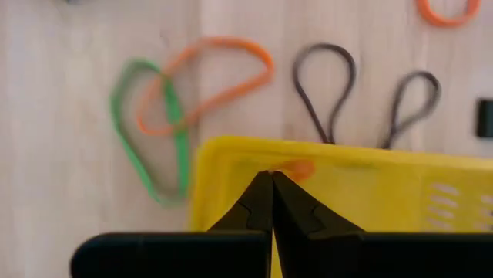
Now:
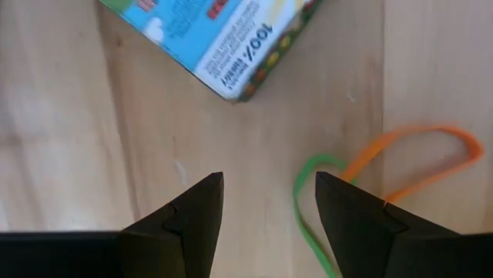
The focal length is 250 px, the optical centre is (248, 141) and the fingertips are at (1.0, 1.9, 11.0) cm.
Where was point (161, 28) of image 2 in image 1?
out of view
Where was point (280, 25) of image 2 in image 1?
out of view
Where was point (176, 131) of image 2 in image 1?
out of view
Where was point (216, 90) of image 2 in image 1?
out of view
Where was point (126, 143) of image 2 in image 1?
out of view
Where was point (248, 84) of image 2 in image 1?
out of view
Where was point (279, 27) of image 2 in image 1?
out of view
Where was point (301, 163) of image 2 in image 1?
[121, 66]
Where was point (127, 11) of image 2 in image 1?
out of view
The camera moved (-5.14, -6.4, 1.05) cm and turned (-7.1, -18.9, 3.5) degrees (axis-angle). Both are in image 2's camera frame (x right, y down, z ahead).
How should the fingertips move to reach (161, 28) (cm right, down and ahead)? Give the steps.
Match in image 1: out of view, so can't triangulate
Estimated depth ≈ 9.7 cm
Right of the camera = (x − centre x) × depth ÷ focal length = (161 − 248) × 9.7 ÷ 250 = -3.4 cm
Down from the camera = (y − centre y) × depth ÷ focal length = (28 − 141) × 9.7 ÷ 250 = -4.4 cm
Offset = (right, down, depth) − fingertips = (-3.4, -4.4, 9.7) − (1.0, 1.9, 11.0) = (-4.4, -6.3, -1.3) cm
Would the fingertips close on that exact spot? no
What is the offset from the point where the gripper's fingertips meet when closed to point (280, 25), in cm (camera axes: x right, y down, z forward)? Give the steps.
Match in image 1: out of view, so can't triangulate
Estimated depth ≈ 9.0 cm
Right of the camera = (x − centre x) × depth ÷ focal length = (280 − 248) × 9.0 ÷ 250 = 1.2 cm
Down from the camera = (y − centre y) × depth ÷ focal length = (25 − 141) × 9.0 ÷ 250 = -4.2 cm
Offset = (right, down, depth) − fingertips = (1.2, -4.2, 9.0) − (1.0, 1.9, 11.0) = (0.2, -6.1, -2.0) cm
Would the fingertips close on that exact spot? no
